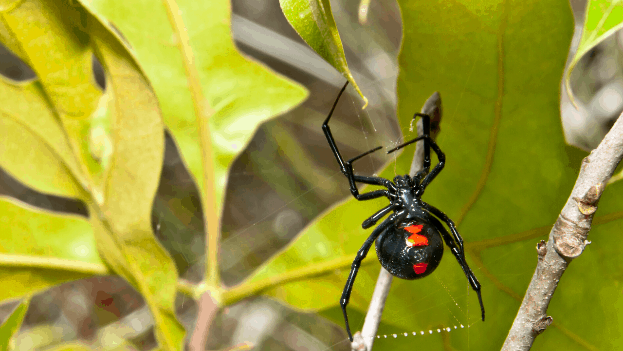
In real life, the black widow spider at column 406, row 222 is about 39 mm long.
